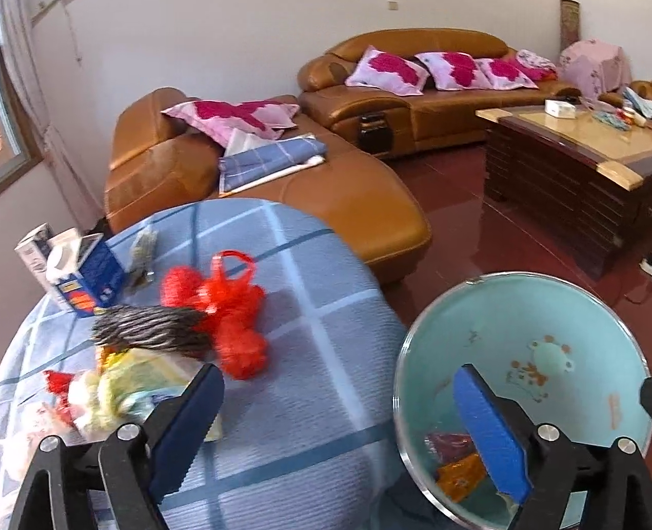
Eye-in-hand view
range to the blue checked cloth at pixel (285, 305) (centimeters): 26.4
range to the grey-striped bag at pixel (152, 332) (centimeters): 19.7
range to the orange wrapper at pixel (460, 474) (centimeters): 27.6
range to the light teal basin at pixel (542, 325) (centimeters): 26.7
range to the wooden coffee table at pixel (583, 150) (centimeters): 79.4
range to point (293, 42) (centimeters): 205.4
